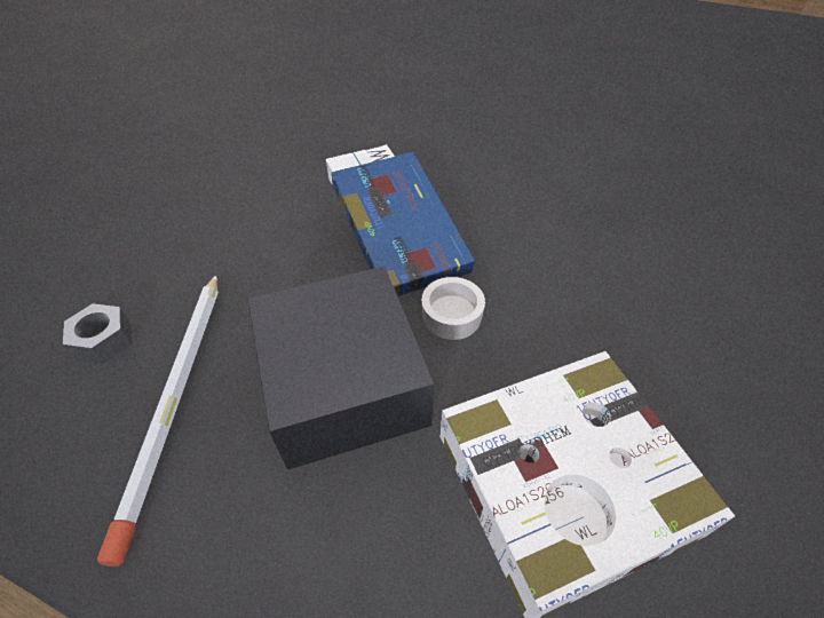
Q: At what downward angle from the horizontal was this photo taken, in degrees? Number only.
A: 50
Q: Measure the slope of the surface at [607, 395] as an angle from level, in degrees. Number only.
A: 0
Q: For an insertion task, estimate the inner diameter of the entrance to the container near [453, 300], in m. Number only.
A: 0.024
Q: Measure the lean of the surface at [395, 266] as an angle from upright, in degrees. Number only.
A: 79
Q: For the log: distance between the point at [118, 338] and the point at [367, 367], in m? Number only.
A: 0.134
